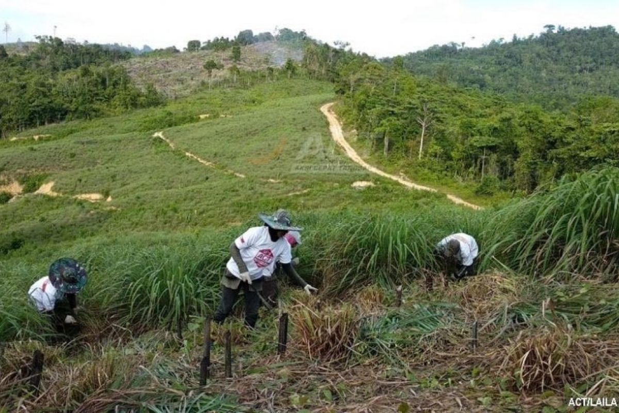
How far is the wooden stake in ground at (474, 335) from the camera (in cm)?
288.7
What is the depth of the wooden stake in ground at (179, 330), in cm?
405.5
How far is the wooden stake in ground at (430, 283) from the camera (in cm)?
445.7
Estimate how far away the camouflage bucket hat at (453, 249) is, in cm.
482.4
